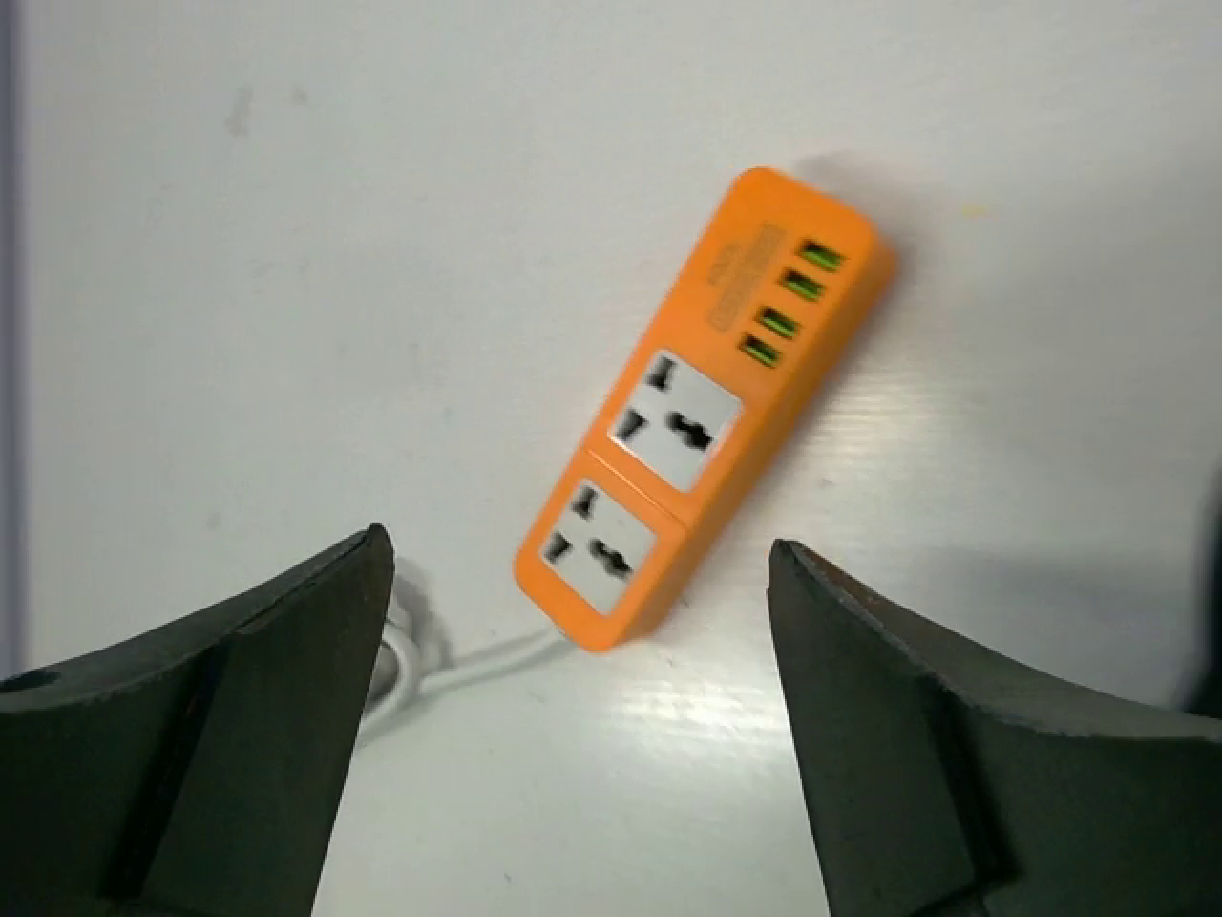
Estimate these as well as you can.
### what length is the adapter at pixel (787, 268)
Roughly 157 mm

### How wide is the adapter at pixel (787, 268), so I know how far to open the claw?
Roughly 54 mm

